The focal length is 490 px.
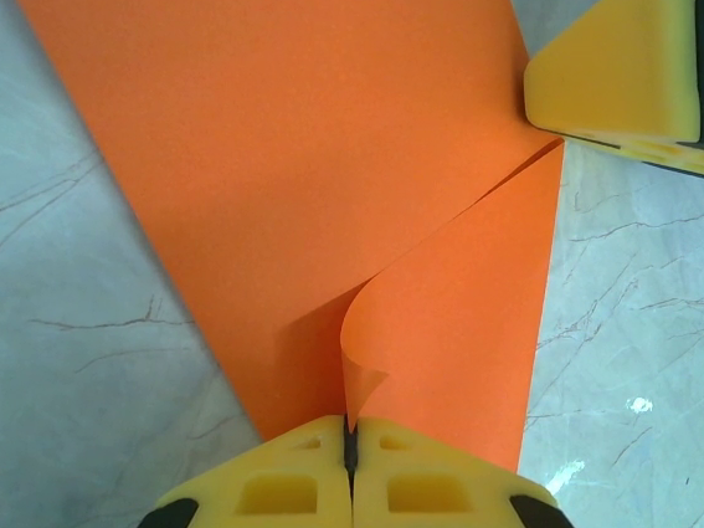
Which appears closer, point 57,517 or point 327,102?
point 57,517

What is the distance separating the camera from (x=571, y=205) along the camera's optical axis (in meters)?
0.13

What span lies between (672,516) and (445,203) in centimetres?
11.9

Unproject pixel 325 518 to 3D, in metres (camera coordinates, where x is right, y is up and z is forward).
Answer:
(-0.003, -0.031, 0.059)

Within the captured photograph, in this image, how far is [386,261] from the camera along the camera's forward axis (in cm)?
10.0

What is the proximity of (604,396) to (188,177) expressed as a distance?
11.8cm

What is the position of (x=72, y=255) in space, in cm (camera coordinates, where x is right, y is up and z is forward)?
(-4.4, 0.1, 7.5)

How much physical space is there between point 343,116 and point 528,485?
0.233 feet

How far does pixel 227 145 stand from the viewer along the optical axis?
0.09 meters

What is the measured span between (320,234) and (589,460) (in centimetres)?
9.5

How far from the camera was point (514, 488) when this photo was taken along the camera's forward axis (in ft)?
0.21

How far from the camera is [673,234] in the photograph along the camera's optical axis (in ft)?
0.48

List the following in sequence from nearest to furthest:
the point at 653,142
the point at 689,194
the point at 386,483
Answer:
the point at 386,483 → the point at 653,142 → the point at 689,194

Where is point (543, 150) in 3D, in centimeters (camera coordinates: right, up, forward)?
(4.7, 2.8, 12.0)

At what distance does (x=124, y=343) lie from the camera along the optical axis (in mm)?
78

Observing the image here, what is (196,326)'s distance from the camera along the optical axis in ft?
0.27

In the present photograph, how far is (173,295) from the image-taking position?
3.22 inches

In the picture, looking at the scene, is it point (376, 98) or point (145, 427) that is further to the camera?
point (376, 98)

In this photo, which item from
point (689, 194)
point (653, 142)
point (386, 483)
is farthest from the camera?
point (689, 194)

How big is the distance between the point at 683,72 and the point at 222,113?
0.261 feet

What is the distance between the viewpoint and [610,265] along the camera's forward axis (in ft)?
0.43
